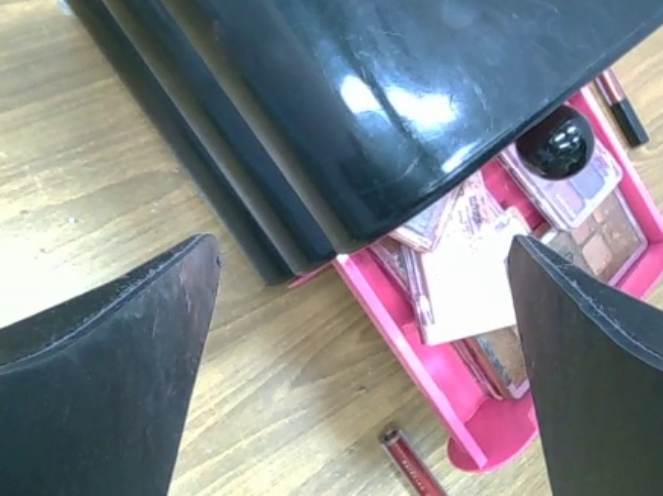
(1) Give the straight-line distance between the pink case at <490, 430> and the tool tip. I need it in mm. Number only.
Solution: 164
(2) sideways offset the shiny black knob at <557, 144> vs gripper
I need it in mm. Number only. Positive means right.
Solution: 71
(3) I need the approach-axis distance from the fingertips to the shiny black knob at <557, 144>. I need it in mm. Number only.
Solution: 72
